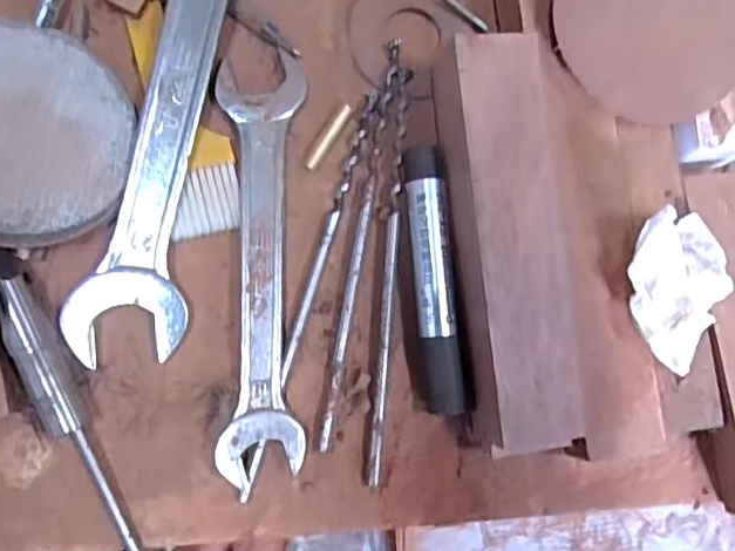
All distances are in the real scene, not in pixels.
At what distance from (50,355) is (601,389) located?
24.2 centimetres

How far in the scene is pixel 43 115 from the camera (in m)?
0.280

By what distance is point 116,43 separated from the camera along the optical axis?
0.308m

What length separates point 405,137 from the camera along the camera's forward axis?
0.326 m

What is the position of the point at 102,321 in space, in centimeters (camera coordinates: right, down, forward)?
(-11.9, 2.1, 29.3)

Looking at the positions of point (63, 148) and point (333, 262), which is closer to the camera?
point (63, 148)

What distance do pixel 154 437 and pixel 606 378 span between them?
205 millimetres

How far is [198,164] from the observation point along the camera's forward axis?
0.304 metres

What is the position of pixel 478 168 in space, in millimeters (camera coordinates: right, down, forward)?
(48, -47, 294)

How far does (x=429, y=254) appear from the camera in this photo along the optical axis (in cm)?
30.9

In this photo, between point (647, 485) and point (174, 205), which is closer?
point (174, 205)

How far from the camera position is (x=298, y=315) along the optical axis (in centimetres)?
30.8

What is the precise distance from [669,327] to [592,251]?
47mm

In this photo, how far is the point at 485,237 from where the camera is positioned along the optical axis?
293 mm

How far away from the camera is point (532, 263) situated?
299 millimetres

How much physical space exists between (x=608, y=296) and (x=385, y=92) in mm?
142

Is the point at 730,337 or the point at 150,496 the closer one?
the point at 150,496

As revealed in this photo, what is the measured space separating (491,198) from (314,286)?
0.089 metres

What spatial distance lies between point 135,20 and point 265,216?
111 mm

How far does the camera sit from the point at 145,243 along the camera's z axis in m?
0.290

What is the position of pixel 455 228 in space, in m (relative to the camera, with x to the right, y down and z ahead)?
(0.041, -0.022, 0.314)
